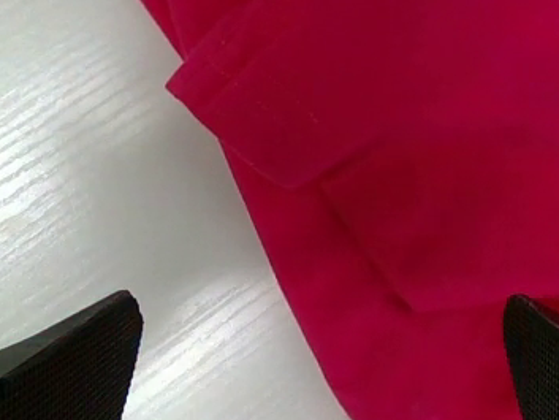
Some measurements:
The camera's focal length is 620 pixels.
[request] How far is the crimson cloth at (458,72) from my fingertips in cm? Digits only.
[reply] 9.6
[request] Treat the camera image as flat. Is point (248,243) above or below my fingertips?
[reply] above
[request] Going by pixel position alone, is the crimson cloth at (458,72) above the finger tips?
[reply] yes
